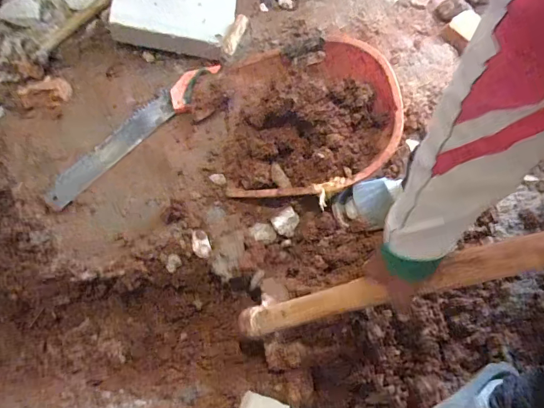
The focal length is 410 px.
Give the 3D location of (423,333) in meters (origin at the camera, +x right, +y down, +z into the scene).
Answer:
(0.296, 0.254, 0.791)

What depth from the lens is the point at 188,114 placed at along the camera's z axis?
3.346ft

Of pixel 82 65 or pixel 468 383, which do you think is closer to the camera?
pixel 468 383

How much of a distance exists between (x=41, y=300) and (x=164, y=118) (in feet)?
1.659

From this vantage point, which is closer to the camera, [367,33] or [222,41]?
[222,41]

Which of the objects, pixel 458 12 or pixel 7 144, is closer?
pixel 7 144

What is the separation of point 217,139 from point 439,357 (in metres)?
0.697

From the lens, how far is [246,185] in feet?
3.103

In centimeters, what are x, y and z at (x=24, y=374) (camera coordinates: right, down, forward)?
(-55.2, 38.1, 91.0)

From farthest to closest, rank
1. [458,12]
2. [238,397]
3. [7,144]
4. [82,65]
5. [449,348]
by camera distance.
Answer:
[458,12] > [82,65] > [7,144] > [449,348] > [238,397]

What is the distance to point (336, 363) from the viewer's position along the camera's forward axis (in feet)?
2.490

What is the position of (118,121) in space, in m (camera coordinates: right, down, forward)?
(-0.381, -0.204, 1.015)

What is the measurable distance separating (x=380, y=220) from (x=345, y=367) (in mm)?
321

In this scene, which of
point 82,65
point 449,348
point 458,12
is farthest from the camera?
point 458,12

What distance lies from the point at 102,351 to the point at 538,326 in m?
0.978

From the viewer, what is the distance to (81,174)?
96.3 centimetres

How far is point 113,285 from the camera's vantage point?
2.967 ft

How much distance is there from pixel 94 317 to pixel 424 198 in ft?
2.797

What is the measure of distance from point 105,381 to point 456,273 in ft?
2.578

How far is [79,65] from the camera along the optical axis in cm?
109.2

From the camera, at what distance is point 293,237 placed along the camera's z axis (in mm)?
908

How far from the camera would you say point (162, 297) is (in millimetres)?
950

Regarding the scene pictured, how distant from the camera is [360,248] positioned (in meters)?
0.847
